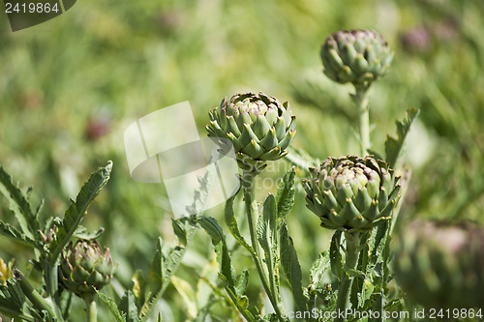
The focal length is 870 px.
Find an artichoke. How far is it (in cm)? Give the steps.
Pixel: (351, 192)
Edges: (306, 192), (399, 191)
Size in pixels = √((399 - 306)² + (192 - 191)²) = 93 px
Real size ≈ 9.5 cm
Depth = focal length × real size / size in pixels = 870 × 9.5 / 93 = 88.9 cm
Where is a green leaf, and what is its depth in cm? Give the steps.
Pixel: (79, 209)
Edges: (50, 264), (109, 161)
Size in pixels = √((109 - 50)² + (264 - 161)²) = 119 px
Real size ≈ 12.5 cm
Depth = focal length × real size / size in pixels = 870 × 12.5 / 119 = 91.4 cm
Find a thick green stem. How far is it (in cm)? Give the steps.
Pixel: (254, 239)
Edges: (244, 171), (281, 320)
Size in pixels = √((281 - 244)² + (320 - 171)²) = 154 px
Real size ≈ 16.8 cm
Depth = focal length × real size / size in pixels = 870 × 16.8 / 154 = 94.9 cm
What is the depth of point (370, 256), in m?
0.935
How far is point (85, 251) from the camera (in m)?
0.967
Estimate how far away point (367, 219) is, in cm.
88.1
